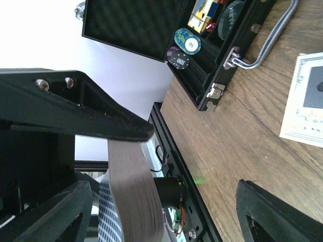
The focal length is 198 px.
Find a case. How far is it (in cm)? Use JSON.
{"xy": [146, 30], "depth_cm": 46.2}
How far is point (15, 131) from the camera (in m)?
0.107
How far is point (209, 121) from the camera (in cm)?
36.7
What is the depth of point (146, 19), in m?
0.448
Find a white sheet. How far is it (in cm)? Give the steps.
Pixel: (303, 116)
Endpoints: (300, 54), (300, 142)
Span in the image = 142 - 54 = 88 px
Physical span ≈ 9.2 cm
Distance from the camera = focal length · physical span / span in the image = 198 · 9.2 / 88 = 20.7 cm
